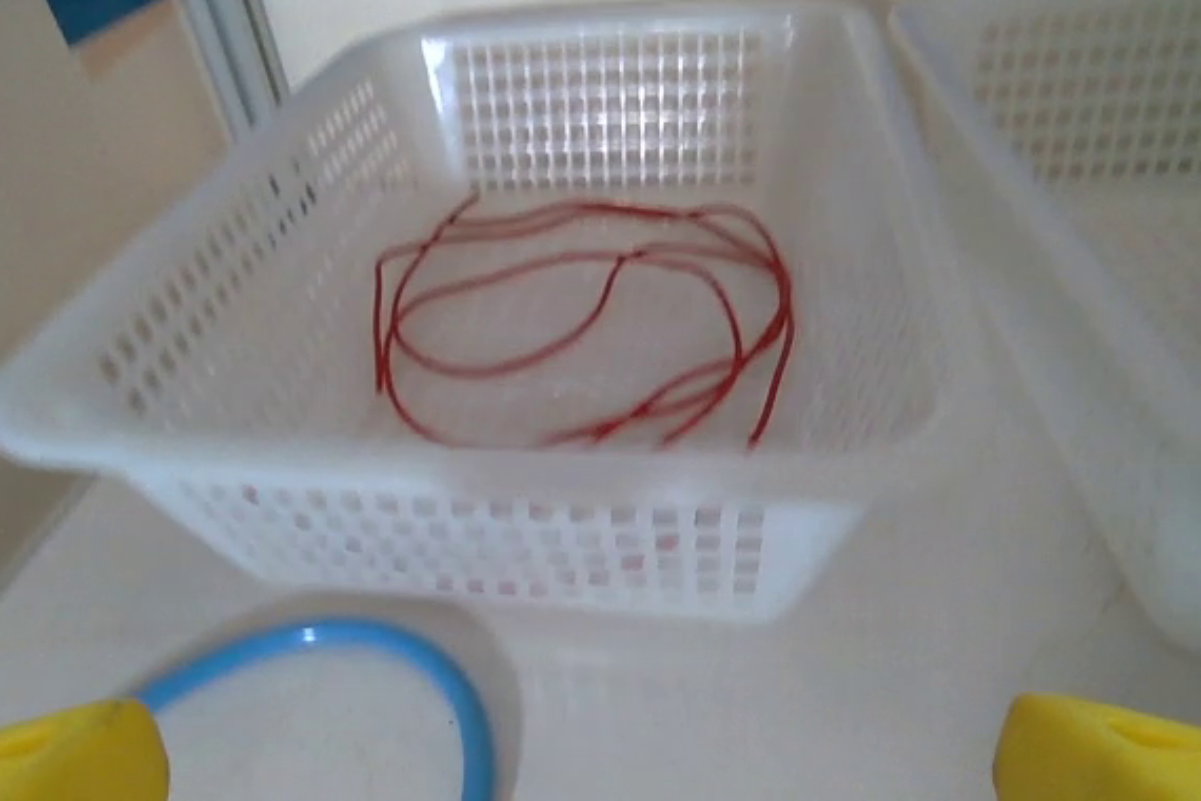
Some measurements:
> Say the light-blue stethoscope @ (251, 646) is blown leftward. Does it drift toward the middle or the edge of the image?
the edge
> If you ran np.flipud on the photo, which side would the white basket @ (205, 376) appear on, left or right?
left
